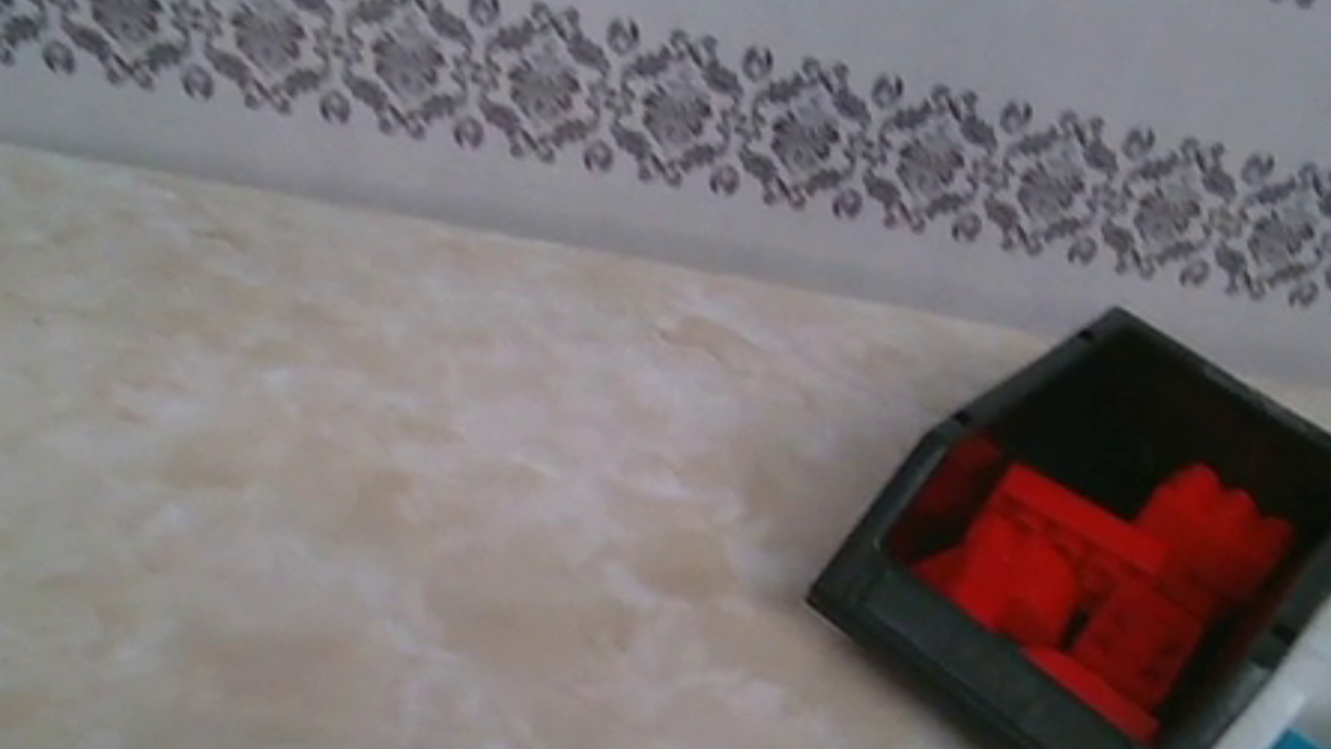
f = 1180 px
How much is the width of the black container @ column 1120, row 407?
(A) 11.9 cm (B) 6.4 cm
A

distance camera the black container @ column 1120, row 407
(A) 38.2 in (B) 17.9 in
B

